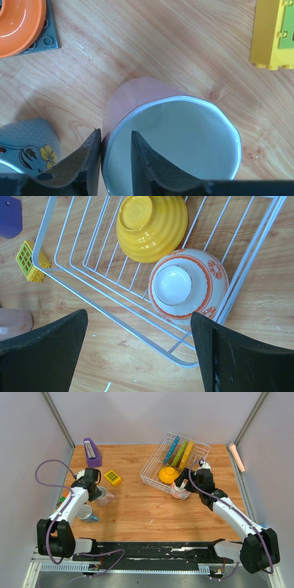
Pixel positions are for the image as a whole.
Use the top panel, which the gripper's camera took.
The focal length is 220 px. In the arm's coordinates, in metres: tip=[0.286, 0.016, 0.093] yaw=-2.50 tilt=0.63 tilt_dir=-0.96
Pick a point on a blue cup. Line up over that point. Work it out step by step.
Blue cup: at (13, 143)
Where the gripper would land: (114, 106)
Gap right in the picture ~ -0.073 m
Gap up in the picture ~ -0.008 m
Picture right, in the arm's axes = (cos(yaw), sin(yaw)) = (cos(-2.50), sin(-2.50)) = (-0.801, -0.598)
Picture up, in the arm's axes = (-sin(yaw), cos(yaw)) = (0.598, -0.801)
Move = gap right * picture right + gap up * picture up = -0.073 * (-0.801, -0.598) + (-0.008) * (0.598, -0.801) = (0.054, 0.050) m
Goal = tip + move = (0.286, 0.016) + (0.054, 0.050) = (0.340, 0.066) m
Distance to move = sqrt(0.054**2 + 0.050**2) = 0.074 m
Lined up before the move (within 0.02 m)? 0.074 >= 0.02, so no
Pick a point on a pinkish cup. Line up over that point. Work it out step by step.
Pinkish cup: at (172, 138)
Where the gripper would land: (114, 106)
Gap right in the picture ~ 0.050 m
Gap up in the picture ~ -0.016 m
Picture right, in the arm's axes = (cos(yaw), sin(yaw)) = (cos(-2.50), sin(-2.50)) = (-0.801, -0.598)
Picture up, in the arm's axes = (-sin(yaw), cos(yaw)) = (0.598, -0.801)
Move = gap right * picture right + gap up * picture up = 0.050 * (-0.801, -0.598) + (-0.016) * (0.598, -0.801) = (-0.050, -0.017) m
Goal = tip + move = (0.286, 0.016) + (-0.050, -0.017) = (0.236, -0.001) m
Distance to move = sqrt((-0.050)**2 + (-0.017)**2) = 0.053 m
Lined up before the move (within 0.02 m)? 0.053 >= 0.02, so no
